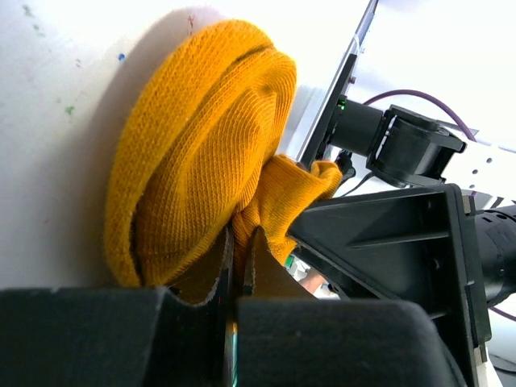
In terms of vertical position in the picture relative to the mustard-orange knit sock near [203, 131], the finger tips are further down.
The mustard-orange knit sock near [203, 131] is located 0.06 metres from the end effector's fingertips.
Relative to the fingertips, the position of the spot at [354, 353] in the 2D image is lower.
